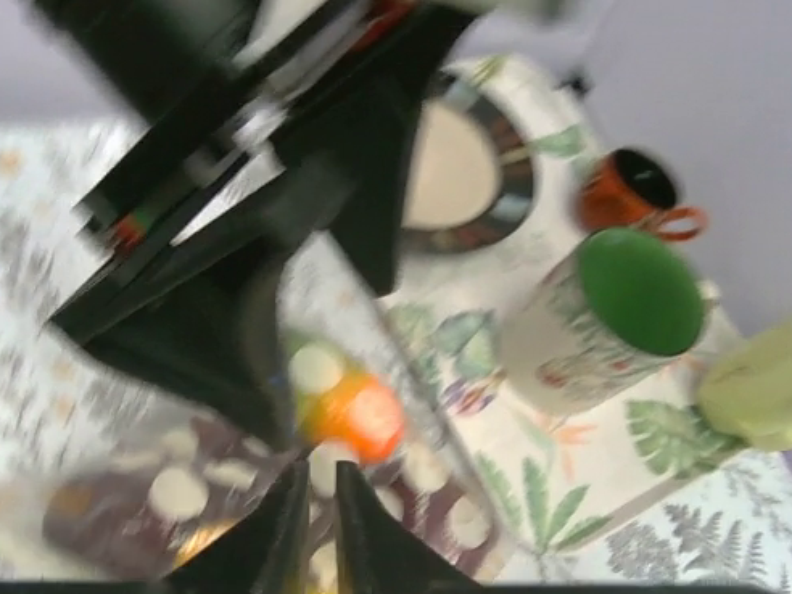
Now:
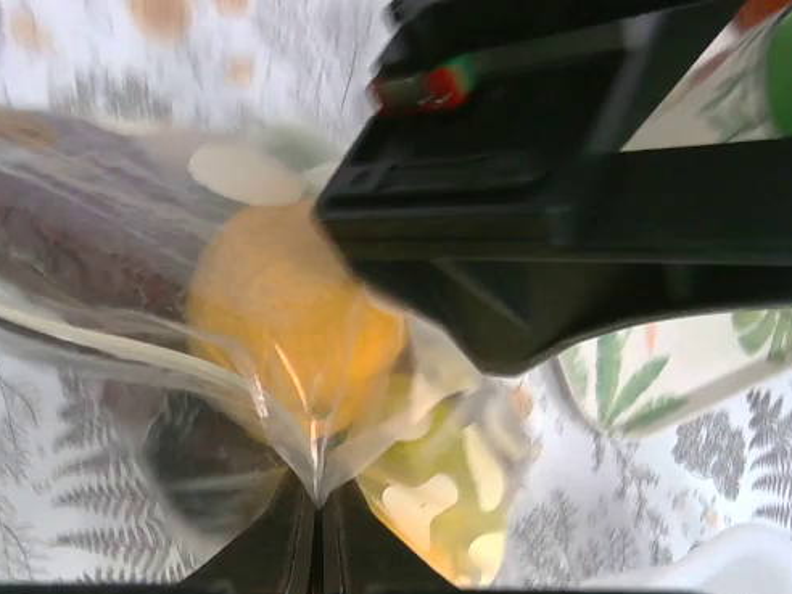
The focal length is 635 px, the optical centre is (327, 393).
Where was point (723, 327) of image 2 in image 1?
[630, 456]
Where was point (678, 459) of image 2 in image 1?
[615, 569]
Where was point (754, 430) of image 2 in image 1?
[679, 538]
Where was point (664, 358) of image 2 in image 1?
[584, 486]
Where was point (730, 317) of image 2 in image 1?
[634, 448]
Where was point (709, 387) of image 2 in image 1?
[628, 505]
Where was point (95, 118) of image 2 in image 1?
hidden
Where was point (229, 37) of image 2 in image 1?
hidden
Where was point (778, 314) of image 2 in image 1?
[677, 440]
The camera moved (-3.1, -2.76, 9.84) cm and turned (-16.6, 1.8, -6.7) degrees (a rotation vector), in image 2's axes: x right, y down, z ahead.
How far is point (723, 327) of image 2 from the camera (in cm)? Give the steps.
In image 1: (630, 456)
Lens distortion: small
Without the rotation = (630, 456) rotated by (16.6, -1.8, 6.7) degrees = (609, 305)
Shift in x = 609 - 723 = -114 px
Pixels from centre = 609 - 327 = 282 px
Depth = (focal length * move right - pixels from centre * move ahead) / shift = (635 * (-3.1) - 282 * 9.84) / (-114) = (-1968.5 - 2774.88) / (-114) = -4743.38 / (-114) = 41.6 cm
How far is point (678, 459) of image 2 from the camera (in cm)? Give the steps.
In image 1: (615, 569)
Lens distortion: small
Without the rotation = (615, 569) rotated by (16.6, -1.8, 6.7) degrees = (569, 409)
Shift in x = 569 - 678 = -109 px
Pixels from centre = 569 - 327 = 242 px
Depth = (focal length * move right - pixels from centre * move ahead) / shift = (635 * (-3.1) - 242 * 9.84) / (-109) = (-1968.5 - 2381.28) / (-109) = -4349.78 / (-109) = 39.9 cm
